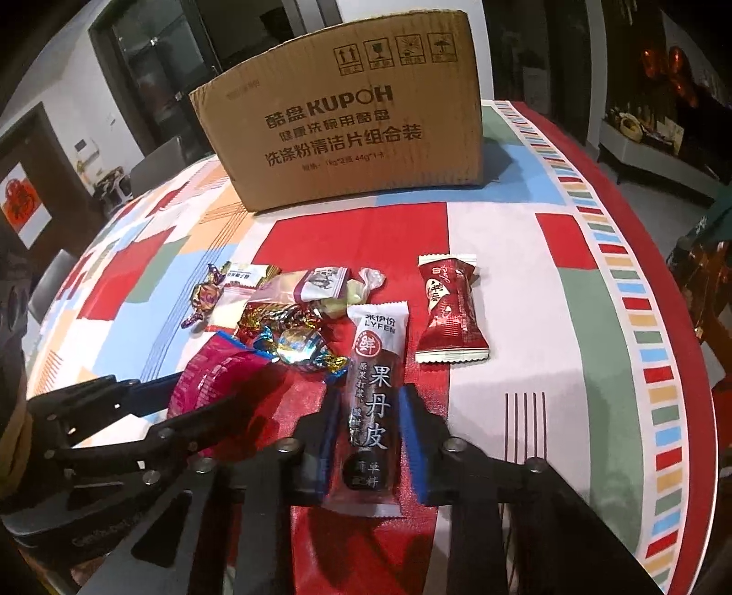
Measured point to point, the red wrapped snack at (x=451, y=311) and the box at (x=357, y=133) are 15.5 centimetres apart.
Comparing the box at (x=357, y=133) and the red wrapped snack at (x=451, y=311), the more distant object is the box.
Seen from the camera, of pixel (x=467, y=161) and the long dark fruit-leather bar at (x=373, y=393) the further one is pixel (x=467, y=161).
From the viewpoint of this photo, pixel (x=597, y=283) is 13.4 centimetres away.
